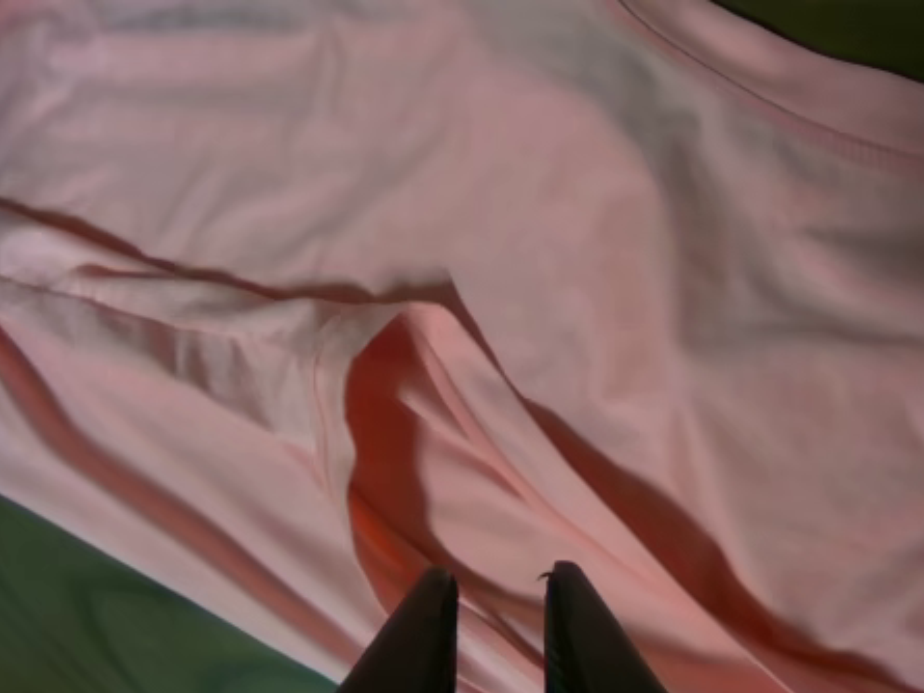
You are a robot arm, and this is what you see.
In the wrist image, what vertical offset does the pink fabric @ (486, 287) have from the end effector's pointing axis in centimeters? -> up by 0.4 cm
Tell me the along-axis distance from the gripper's tips to the pink fabric. Use centimeters. -> 14.1 cm
